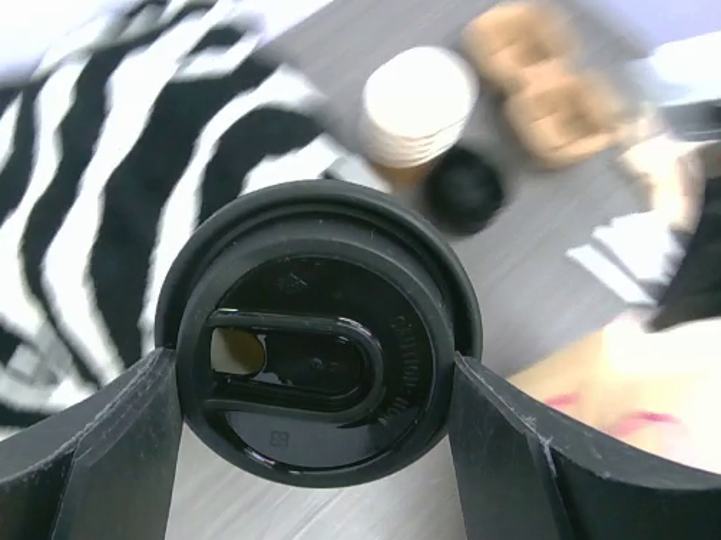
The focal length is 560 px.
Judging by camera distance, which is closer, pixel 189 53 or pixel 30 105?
pixel 30 105

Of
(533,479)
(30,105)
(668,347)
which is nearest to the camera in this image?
(533,479)

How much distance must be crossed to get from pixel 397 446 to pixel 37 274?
378 millimetres

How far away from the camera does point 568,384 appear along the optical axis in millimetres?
380

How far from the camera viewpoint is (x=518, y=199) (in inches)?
26.97

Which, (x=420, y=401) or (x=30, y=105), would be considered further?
(x=30, y=105)

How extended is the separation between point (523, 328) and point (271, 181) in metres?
0.322

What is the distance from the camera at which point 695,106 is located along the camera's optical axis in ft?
0.805

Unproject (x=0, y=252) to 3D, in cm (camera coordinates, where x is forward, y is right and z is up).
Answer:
(42.0, -27.9, 1.4)

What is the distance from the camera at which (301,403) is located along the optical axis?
0.140 meters

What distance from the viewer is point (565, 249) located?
0.665 metres

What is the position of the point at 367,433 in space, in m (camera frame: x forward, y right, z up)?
(0.144, 0.002, -0.042)

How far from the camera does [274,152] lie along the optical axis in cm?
50.5

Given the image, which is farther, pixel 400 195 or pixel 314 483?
pixel 400 195

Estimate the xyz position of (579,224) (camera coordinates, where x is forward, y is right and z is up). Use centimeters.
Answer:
(68.0, 25.8, 5.4)

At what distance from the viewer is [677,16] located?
0.760 meters

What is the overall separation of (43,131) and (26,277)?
13.0 cm

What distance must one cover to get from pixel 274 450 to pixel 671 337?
292mm

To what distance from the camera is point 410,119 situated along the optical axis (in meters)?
0.544

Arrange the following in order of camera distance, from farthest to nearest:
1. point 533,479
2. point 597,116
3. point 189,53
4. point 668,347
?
point 597,116
point 189,53
point 668,347
point 533,479

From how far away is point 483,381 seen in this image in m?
0.115

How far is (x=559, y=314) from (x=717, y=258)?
1.123ft

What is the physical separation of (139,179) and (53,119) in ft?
0.310
